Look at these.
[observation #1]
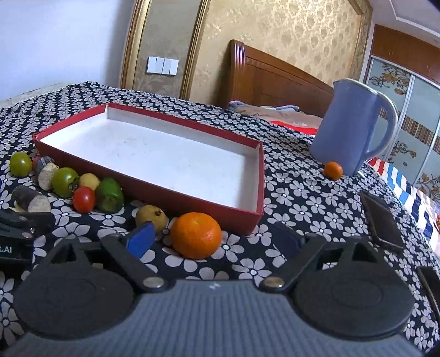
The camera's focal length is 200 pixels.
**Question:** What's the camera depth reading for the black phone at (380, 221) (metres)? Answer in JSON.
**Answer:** {"estimate_m": 0.266}

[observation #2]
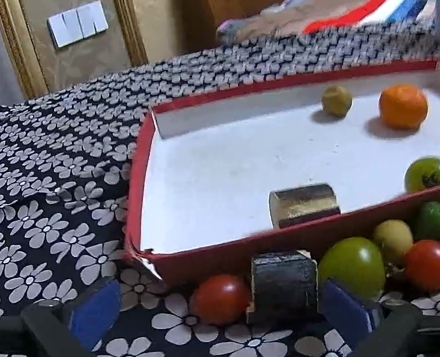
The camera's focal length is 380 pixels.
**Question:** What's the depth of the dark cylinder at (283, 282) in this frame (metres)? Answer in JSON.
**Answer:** {"estimate_m": 0.164}

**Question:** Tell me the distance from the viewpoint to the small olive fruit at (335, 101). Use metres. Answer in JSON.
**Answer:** {"estimate_m": 0.324}

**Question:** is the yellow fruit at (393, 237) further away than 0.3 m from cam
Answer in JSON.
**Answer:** {"estimate": false}

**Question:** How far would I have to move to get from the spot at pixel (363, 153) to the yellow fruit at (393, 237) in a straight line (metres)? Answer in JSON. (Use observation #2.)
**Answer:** {"estimate_m": 0.118}

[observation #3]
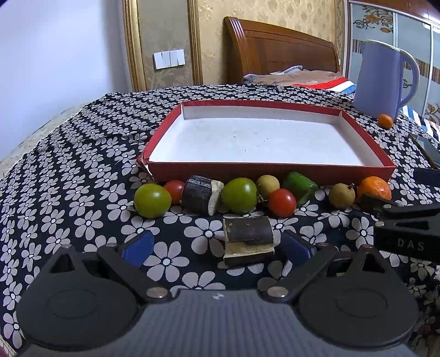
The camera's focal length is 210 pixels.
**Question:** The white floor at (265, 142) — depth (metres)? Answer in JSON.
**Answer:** {"estimate_m": 0.302}

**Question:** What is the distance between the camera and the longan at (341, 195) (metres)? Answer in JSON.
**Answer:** {"estimate_m": 0.188}

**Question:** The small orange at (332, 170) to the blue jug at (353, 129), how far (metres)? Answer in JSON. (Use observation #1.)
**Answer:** {"estimate_m": 0.132}

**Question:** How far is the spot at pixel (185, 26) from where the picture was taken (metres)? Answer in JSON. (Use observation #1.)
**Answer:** {"estimate_m": 0.915}

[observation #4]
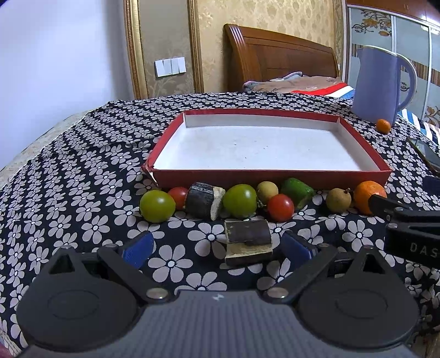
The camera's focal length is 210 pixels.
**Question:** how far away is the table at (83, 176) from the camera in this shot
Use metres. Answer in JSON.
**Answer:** {"estimate_m": 0.294}

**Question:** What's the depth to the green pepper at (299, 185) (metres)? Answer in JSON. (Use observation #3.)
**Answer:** {"estimate_m": 0.192}

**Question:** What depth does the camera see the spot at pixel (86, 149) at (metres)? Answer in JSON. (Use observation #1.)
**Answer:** {"estimate_m": 0.273}

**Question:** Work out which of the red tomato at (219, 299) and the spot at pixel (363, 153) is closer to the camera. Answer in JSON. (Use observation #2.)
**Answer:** {"estimate": "red tomato at (219, 299)"}

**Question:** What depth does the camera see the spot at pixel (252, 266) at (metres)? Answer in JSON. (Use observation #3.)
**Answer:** {"estimate_m": 0.138}

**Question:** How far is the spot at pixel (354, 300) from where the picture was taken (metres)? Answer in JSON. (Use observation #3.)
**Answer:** {"estimate_m": 0.046}

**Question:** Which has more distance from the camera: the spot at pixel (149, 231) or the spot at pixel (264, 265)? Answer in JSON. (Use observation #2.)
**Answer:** {"estimate": "spot at pixel (149, 231)"}

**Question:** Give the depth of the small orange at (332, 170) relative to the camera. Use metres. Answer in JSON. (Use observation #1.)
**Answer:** {"estimate_m": 0.382}

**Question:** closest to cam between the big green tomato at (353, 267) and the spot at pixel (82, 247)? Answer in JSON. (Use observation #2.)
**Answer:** {"estimate": "big green tomato at (353, 267)"}

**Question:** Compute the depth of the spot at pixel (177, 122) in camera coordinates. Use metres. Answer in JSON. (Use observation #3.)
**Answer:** {"estimate_m": 0.342}

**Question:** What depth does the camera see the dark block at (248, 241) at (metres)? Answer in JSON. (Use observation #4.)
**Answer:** {"estimate_m": 0.143}

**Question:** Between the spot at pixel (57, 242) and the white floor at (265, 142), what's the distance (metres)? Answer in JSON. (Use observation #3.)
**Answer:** {"estimate_m": 0.306}

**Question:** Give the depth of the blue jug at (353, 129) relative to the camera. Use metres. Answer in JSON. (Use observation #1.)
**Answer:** {"estimate_m": 0.401}

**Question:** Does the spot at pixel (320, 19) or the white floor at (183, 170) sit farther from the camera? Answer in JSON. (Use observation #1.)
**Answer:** {"estimate": "spot at pixel (320, 19)"}

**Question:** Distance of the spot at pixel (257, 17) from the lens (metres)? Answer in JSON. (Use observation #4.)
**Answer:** {"estimate_m": 1.149}

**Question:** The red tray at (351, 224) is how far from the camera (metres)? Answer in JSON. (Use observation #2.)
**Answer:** {"estimate_m": 0.189}

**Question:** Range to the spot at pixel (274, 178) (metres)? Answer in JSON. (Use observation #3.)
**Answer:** {"estimate_m": 0.204}

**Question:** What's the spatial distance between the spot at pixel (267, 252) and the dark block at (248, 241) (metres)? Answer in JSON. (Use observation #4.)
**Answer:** {"estimate_m": 0.017}

